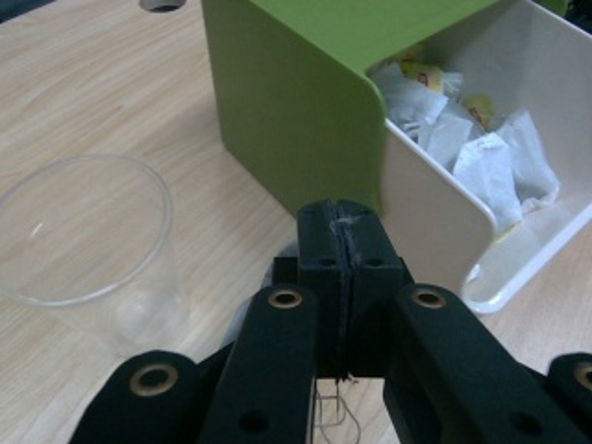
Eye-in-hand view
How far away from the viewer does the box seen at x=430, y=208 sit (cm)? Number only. 16.2
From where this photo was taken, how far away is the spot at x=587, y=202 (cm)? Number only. 22.1
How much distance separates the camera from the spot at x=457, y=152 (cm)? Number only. 22.9
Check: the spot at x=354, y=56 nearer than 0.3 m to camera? yep
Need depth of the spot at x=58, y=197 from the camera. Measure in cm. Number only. 17.5
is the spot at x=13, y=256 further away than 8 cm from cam yep
